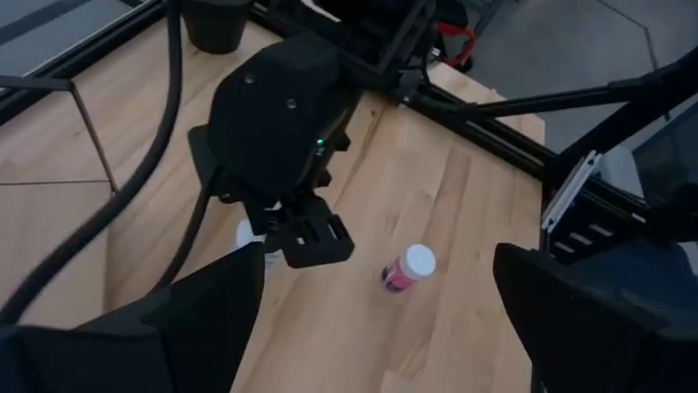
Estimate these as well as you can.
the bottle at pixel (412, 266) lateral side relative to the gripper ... Right
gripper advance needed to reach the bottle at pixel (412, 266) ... 255 millimetres
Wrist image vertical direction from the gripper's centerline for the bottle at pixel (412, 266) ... Down
